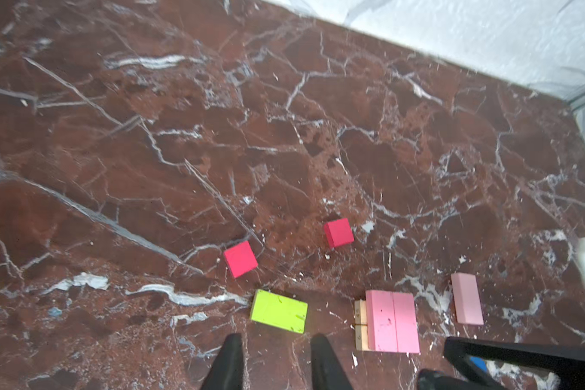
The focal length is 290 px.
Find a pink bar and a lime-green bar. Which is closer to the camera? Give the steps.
Pink bar: pixel (467, 295), depth ≈ 39.4 cm
Lime-green bar: pixel (278, 311), depth ≈ 31.9 cm
Comparison: 31.9 < 39.4
Answer: lime-green bar
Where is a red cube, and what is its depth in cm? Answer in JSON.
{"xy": [240, 257], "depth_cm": 32.9}
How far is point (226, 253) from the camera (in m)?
0.326
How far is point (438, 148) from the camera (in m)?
0.505
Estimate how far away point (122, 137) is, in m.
0.357
